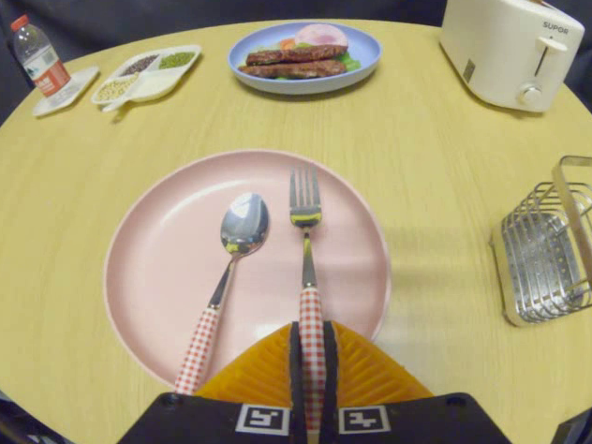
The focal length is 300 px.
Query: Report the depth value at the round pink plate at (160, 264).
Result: around 21.0 centimeters
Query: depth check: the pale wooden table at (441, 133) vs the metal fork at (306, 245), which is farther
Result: the pale wooden table
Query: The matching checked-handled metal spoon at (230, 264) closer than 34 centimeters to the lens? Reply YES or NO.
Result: YES
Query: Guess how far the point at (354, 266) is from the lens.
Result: around 20.1 centimeters
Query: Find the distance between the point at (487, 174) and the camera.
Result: around 24.4 centimeters
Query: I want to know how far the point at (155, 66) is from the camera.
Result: around 36.5 centimeters
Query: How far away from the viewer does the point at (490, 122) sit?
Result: around 28.7 centimeters
